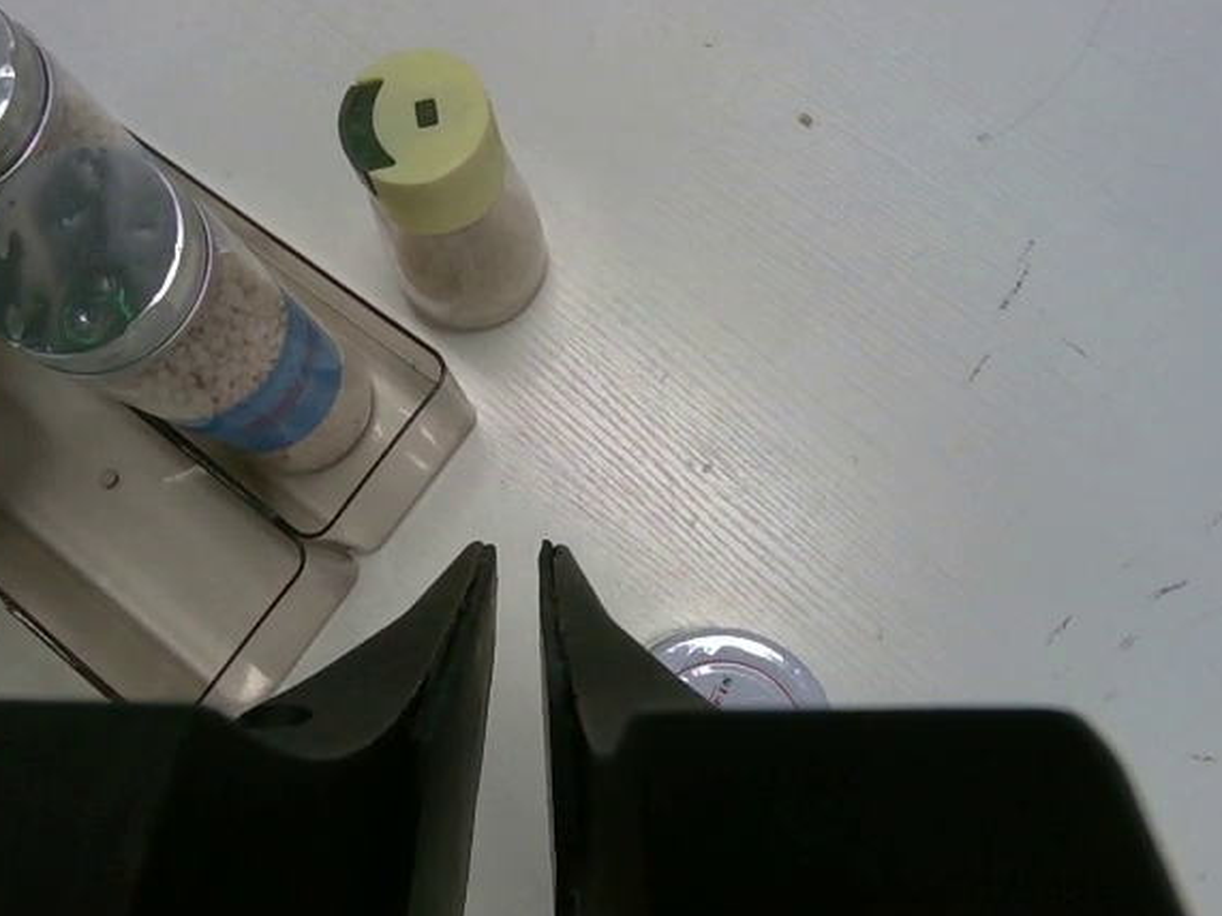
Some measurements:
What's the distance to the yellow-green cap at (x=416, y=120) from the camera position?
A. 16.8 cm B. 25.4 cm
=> B. 25.4 cm
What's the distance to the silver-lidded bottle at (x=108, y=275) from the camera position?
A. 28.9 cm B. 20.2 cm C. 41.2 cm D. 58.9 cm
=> B. 20.2 cm
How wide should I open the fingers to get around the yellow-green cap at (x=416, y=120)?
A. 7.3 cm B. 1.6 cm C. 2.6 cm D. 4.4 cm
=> D. 4.4 cm
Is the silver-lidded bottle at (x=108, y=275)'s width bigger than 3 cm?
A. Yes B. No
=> A. Yes
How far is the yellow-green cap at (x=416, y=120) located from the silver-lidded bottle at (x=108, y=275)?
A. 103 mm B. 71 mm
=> A. 103 mm
